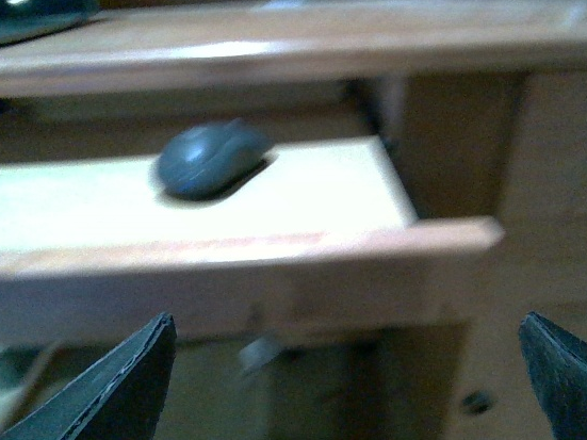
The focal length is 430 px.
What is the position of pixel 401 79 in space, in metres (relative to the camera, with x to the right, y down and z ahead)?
(0.090, -0.117, 0.354)

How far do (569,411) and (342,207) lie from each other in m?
0.193

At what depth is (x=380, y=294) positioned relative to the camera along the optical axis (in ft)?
0.672

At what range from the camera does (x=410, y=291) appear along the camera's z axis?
20.4 centimetres

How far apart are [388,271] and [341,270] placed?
0.022 m

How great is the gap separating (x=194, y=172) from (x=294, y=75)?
12.0 centimetres

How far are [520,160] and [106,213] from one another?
342 mm

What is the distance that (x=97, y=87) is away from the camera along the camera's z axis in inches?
13.34

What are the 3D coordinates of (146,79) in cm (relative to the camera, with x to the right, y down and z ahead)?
(-11.3, -10.8, 33.4)

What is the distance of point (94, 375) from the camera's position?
77 millimetres

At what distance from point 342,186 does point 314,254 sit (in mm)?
108

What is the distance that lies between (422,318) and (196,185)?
0.161 meters

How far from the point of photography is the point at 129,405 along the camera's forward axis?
0.080 m

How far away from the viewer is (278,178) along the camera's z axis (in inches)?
12.03

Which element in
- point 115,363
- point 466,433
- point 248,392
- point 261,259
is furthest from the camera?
point 248,392

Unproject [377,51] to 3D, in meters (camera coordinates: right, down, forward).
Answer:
(0.064, -0.128, 0.323)

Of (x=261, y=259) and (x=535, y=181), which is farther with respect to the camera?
(x=535, y=181)

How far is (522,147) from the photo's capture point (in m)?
0.366

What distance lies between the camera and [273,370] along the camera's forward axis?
0.984 meters

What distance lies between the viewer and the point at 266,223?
25.4cm

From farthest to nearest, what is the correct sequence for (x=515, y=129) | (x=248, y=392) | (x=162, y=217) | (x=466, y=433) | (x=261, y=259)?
1. (x=248, y=392)
2. (x=466, y=433)
3. (x=515, y=129)
4. (x=162, y=217)
5. (x=261, y=259)

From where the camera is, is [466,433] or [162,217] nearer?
[162,217]

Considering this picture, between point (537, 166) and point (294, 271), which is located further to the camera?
point (537, 166)
